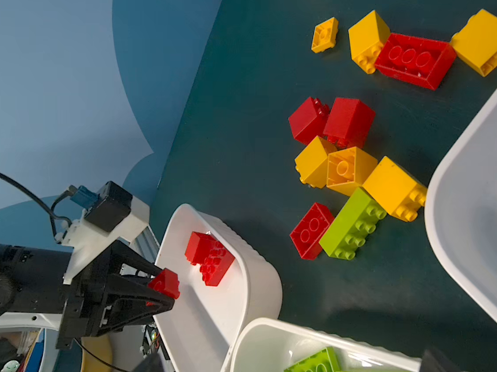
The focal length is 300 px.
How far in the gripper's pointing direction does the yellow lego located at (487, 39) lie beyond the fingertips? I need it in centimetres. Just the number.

19.3

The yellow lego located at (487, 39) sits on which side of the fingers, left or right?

right

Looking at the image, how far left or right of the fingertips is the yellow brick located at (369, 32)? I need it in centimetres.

8.8 right

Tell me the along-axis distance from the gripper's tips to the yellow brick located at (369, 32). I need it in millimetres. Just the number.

274

